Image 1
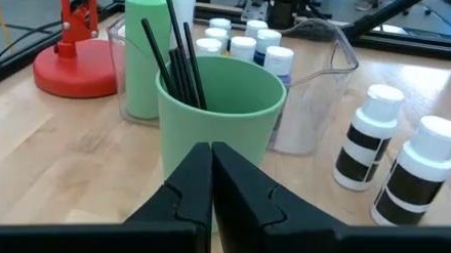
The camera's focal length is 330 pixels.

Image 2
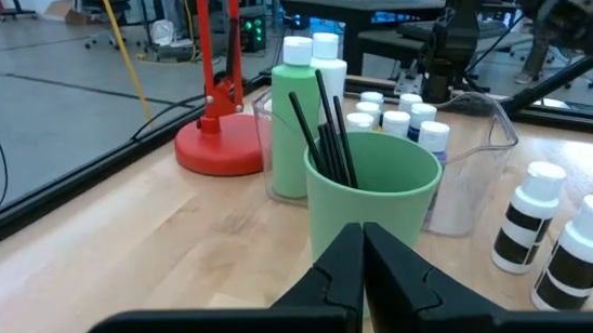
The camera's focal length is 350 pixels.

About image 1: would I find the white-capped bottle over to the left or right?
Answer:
right
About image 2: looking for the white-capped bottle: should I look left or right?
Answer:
right
